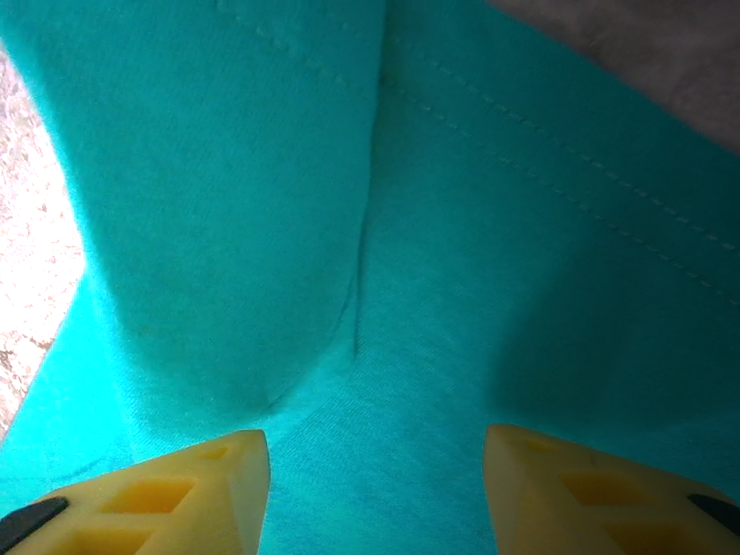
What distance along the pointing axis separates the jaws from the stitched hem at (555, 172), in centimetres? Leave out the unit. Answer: 0.8
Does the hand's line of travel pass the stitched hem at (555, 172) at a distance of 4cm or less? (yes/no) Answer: no
